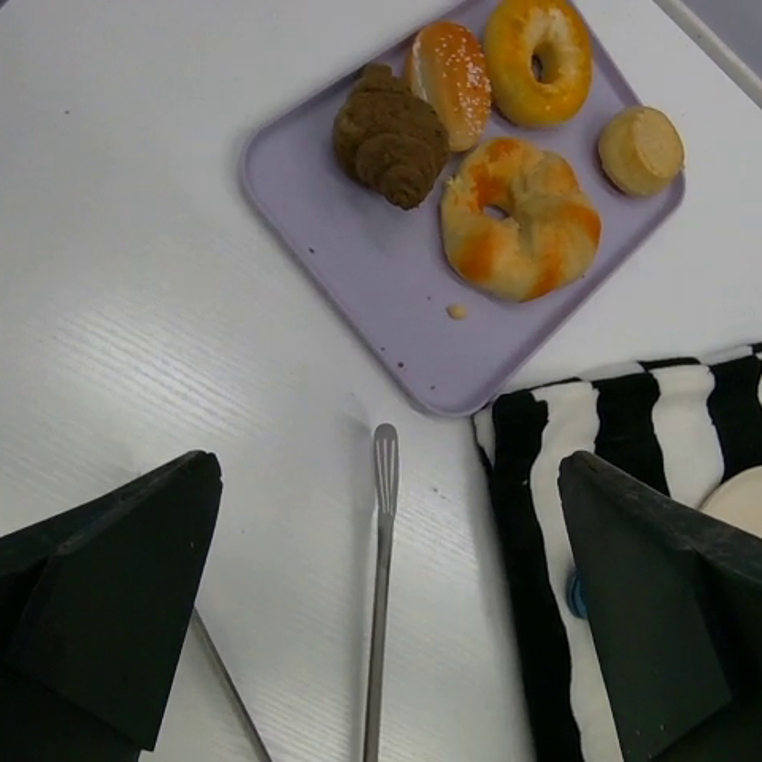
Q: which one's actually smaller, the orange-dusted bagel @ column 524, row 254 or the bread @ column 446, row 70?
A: bread
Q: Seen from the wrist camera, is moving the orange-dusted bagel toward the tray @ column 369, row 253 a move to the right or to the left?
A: left
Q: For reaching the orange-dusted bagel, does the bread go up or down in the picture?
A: down
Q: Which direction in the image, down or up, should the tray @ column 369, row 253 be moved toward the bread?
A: up
